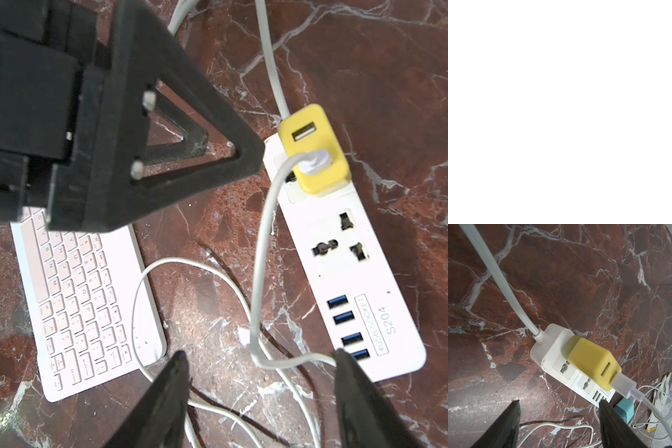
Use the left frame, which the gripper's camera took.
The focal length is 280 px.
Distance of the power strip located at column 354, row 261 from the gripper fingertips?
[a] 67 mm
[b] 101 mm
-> [b] 101 mm
